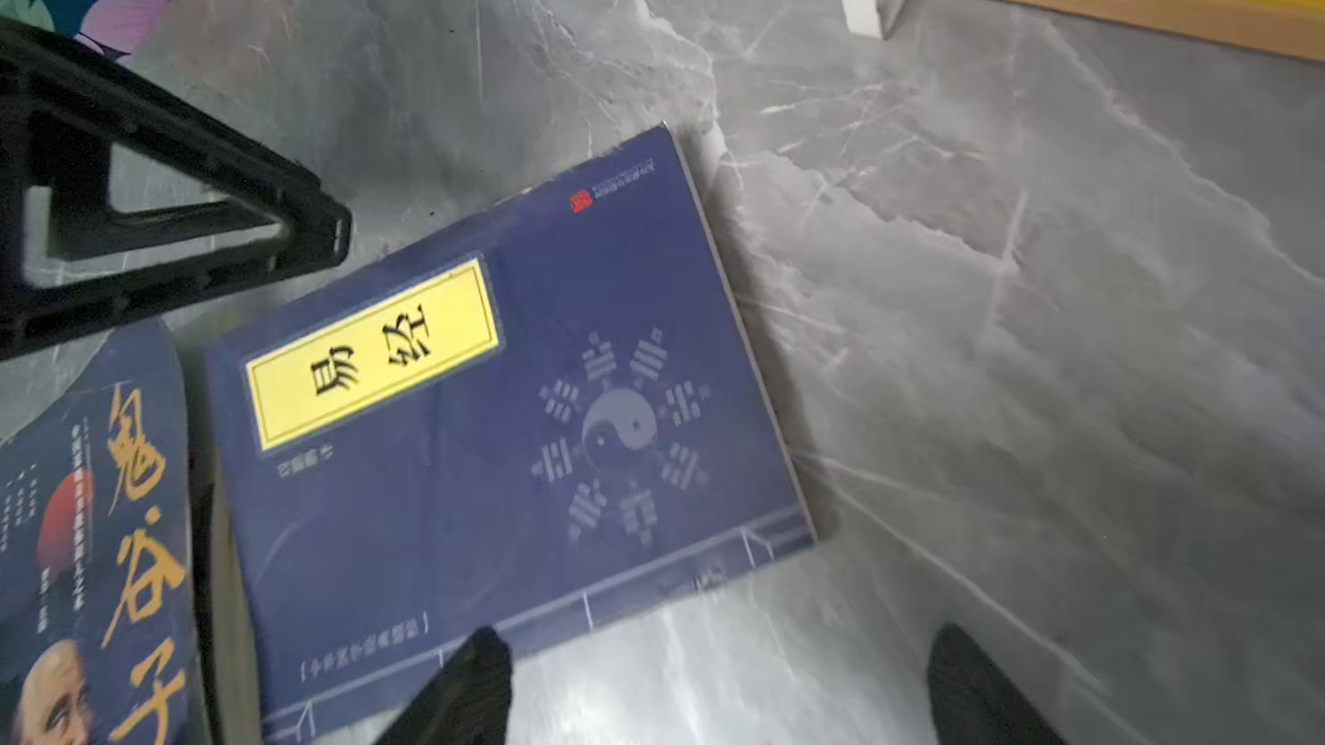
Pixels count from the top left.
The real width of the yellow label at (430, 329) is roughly 3 centimetres.
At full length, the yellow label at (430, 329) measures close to 9 centimetres.
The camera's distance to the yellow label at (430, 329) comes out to 21 centimetres.
